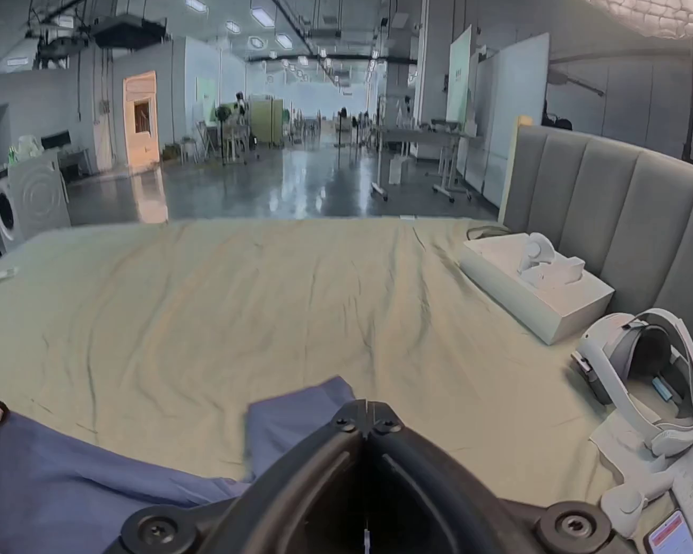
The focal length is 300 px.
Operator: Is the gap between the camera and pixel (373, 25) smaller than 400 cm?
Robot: nope
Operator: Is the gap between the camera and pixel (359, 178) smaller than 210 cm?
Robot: nope
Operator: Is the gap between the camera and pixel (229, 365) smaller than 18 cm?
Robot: nope
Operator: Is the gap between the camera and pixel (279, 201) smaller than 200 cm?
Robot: nope
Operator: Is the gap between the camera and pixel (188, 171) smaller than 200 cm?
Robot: nope
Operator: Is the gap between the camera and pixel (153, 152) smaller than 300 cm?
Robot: nope
